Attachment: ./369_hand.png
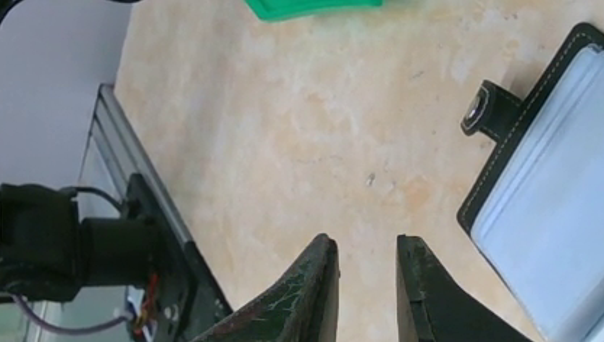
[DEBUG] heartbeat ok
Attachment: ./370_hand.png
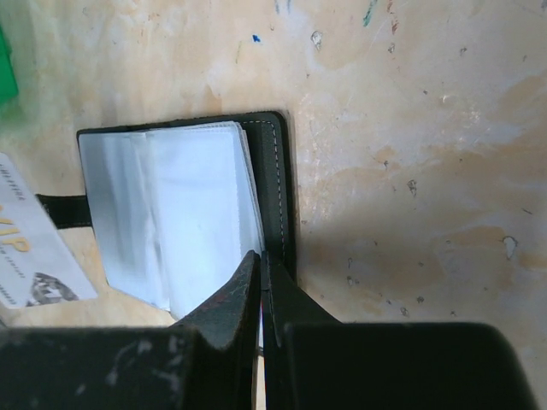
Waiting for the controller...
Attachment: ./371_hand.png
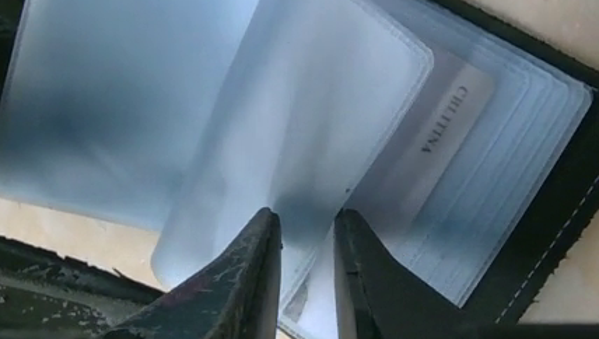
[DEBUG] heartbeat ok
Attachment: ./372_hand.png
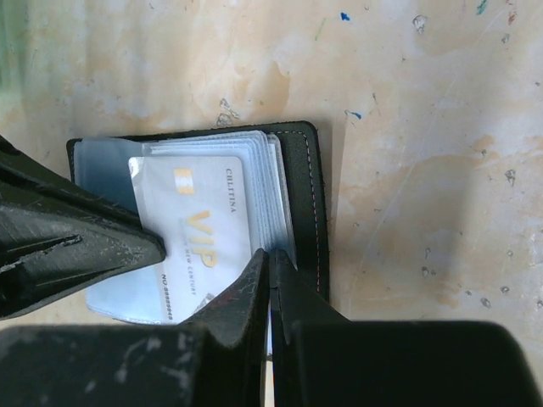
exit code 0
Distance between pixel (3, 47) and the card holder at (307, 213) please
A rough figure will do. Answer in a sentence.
A string stretched from pixel (3, 47) to the card holder at (307, 213) would measure 9 inches.
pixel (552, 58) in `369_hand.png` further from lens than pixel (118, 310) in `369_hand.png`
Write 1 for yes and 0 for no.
0
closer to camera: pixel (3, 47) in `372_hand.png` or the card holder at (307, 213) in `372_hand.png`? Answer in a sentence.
The nearer to the camera, of pixel (3, 47) in `372_hand.png` and the card holder at (307, 213) in `372_hand.png`, is the card holder at (307, 213) in `372_hand.png`.
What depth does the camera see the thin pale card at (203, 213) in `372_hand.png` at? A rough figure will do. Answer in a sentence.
The estimated depth of the thin pale card at (203, 213) in `372_hand.png` from the camera is 6 inches.
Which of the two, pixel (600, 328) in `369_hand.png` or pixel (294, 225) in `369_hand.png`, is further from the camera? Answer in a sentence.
Ranking pixel (600, 328) in `369_hand.png` and pixel (294, 225) in `369_hand.png` by depth, the farther comes out as pixel (294, 225) in `369_hand.png`.
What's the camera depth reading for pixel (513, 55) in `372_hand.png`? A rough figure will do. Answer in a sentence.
From the look of it, pixel (513, 55) in `372_hand.png` is 4 inches from the camera.
